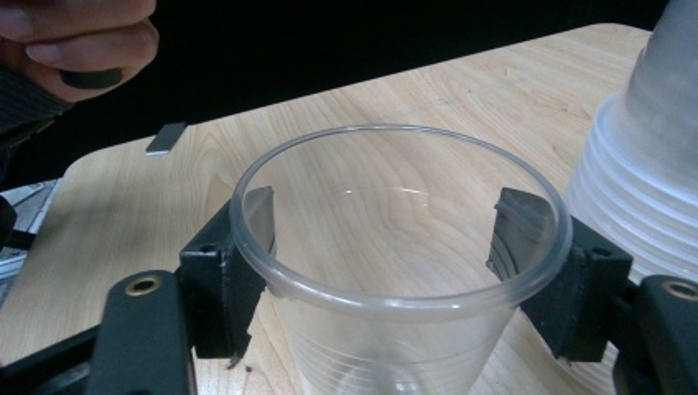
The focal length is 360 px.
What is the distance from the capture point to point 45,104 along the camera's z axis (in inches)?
6.48

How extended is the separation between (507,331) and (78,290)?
8.78 inches

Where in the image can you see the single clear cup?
(400, 272)

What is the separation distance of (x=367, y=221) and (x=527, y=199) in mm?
42

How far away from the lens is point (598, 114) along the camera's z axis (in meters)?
0.11

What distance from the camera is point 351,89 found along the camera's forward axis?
0.36 m

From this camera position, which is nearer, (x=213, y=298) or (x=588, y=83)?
(x=213, y=298)

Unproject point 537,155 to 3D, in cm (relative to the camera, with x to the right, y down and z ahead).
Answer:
(13.1, -2.9, 24.7)

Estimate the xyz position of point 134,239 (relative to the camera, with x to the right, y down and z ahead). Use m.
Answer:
(-0.134, 0.027, 0.223)

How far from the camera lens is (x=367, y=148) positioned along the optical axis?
3.78 inches

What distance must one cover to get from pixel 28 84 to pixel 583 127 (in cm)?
33.5

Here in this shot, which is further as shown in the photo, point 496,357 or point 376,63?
point 376,63

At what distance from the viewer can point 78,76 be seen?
0.15 metres

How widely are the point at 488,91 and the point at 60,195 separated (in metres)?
0.36

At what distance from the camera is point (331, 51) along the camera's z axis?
0.83 metres

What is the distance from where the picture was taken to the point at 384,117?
0.31 meters

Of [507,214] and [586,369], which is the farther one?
[586,369]

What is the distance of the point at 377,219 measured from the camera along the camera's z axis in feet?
0.33
